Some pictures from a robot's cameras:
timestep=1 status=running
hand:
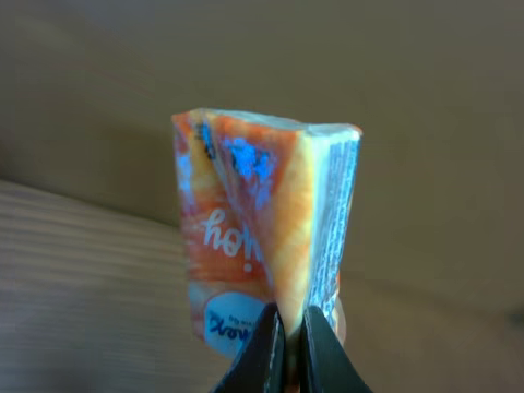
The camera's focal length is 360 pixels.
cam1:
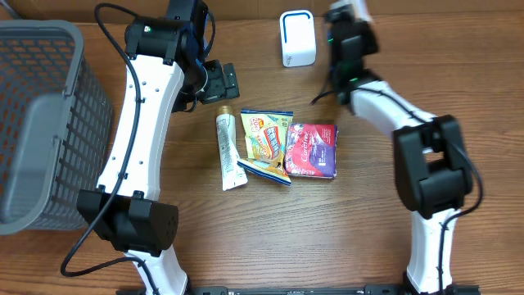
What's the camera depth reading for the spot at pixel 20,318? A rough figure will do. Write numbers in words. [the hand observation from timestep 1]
One hundred ninety-eight millimetres.
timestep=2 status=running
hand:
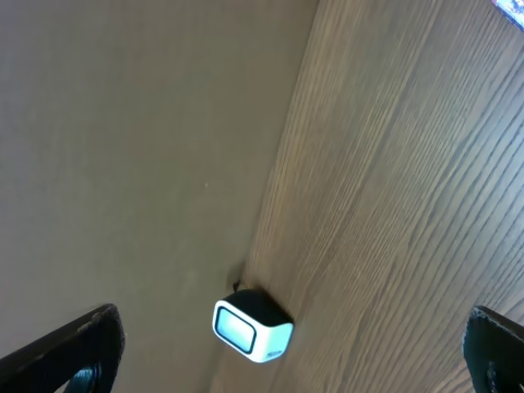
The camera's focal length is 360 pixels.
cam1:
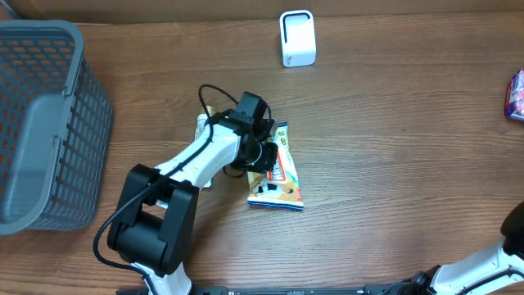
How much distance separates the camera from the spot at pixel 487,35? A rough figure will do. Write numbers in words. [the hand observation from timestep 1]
Two hundred millimetres.
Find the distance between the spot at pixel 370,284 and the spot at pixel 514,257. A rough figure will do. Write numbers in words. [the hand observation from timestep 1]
Two hundred seven millimetres.
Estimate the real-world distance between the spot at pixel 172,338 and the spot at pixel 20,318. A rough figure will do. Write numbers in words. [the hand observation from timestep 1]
Eighty-three millimetres.
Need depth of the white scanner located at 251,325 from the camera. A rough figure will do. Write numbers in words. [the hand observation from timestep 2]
Five hundred ninety-one millimetres.
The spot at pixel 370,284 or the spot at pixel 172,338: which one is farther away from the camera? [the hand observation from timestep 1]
The spot at pixel 370,284.
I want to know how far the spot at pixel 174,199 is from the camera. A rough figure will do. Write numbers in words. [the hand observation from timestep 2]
Five hundred nineteen millimetres.
